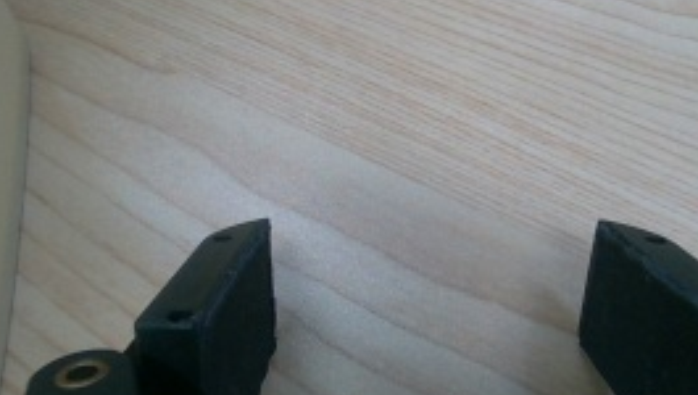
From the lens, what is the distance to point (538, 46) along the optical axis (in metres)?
0.15

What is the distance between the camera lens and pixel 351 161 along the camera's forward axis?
130mm

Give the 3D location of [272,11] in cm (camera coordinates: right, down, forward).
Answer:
(-2.0, -4.9, 15.8)

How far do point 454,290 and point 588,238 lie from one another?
31 mm

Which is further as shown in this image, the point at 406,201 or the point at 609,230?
the point at 406,201

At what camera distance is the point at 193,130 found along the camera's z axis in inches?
5.39

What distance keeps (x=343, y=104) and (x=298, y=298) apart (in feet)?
0.17

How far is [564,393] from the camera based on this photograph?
0.10 meters

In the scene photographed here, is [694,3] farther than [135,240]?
Yes

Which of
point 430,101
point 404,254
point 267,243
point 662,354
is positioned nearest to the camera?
point 662,354

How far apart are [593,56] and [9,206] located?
0.458 feet

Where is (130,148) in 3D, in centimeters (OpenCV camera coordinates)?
(-5.0, -1.1, 13.5)

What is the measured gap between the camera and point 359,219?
121 millimetres

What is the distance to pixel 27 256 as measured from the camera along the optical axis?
0.12m

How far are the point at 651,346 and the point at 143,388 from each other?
6.4 centimetres

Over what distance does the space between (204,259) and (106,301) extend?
0.04 metres

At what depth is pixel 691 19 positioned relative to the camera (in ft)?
0.49

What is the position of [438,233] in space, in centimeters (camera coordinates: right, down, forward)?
(1.9, 0.8, 11.9)

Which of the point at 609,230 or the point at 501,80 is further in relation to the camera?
the point at 501,80

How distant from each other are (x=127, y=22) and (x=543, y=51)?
0.11m

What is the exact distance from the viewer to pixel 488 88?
0.14 m

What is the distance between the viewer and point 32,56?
15.3 centimetres

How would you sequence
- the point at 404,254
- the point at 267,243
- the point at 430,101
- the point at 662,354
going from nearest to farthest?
the point at 662,354 → the point at 267,243 → the point at 404,254 → the point at 430,101
